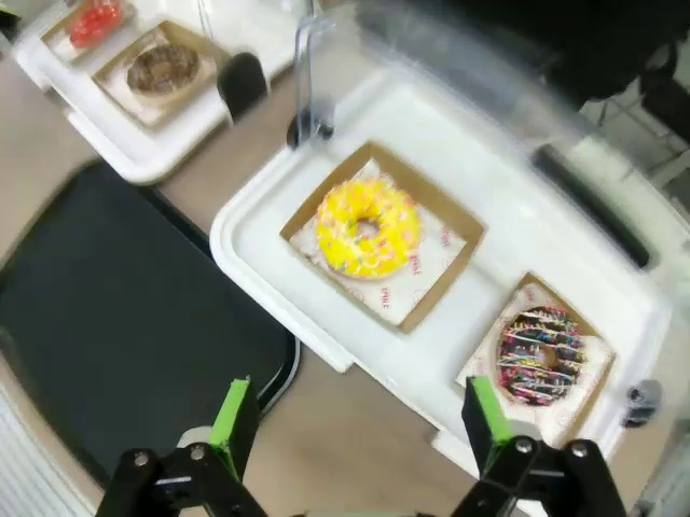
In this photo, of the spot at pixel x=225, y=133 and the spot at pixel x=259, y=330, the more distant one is the spot at pixel x=225, y=133.
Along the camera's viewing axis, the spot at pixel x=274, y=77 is 42.0 centimetres out.
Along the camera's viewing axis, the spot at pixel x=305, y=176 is 38.0 centimetres out.
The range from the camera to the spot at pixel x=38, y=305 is 33.4 centimetres.
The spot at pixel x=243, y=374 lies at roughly 33.2 centimetres from the camera.
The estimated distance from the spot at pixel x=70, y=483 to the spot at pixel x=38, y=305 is 19.7 centimetres.
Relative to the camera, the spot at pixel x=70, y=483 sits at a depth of 28.9 centimetres.
